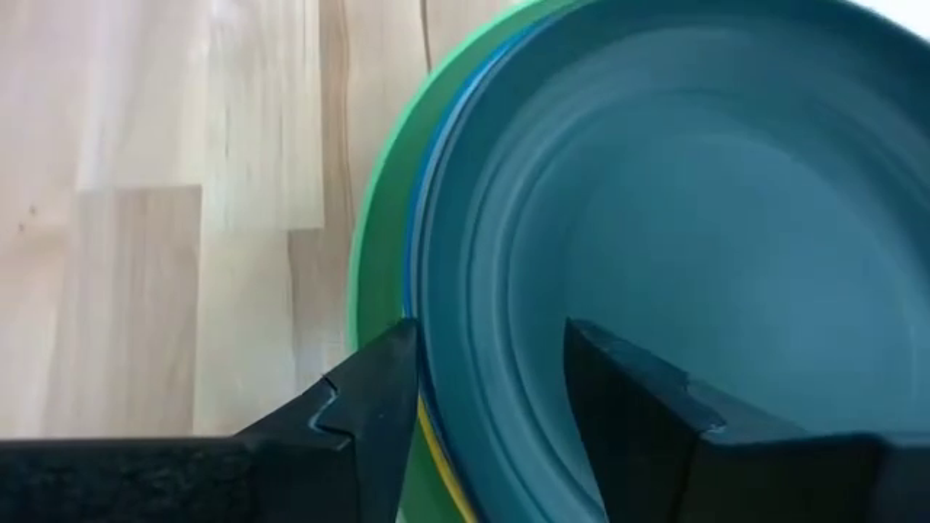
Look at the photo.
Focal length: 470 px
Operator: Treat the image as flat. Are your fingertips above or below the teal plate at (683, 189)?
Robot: below
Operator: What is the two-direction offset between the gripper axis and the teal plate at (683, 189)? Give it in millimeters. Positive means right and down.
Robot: [62, -23]
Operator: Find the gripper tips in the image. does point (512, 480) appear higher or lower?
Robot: lower
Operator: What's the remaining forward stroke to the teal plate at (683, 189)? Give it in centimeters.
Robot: 5.6
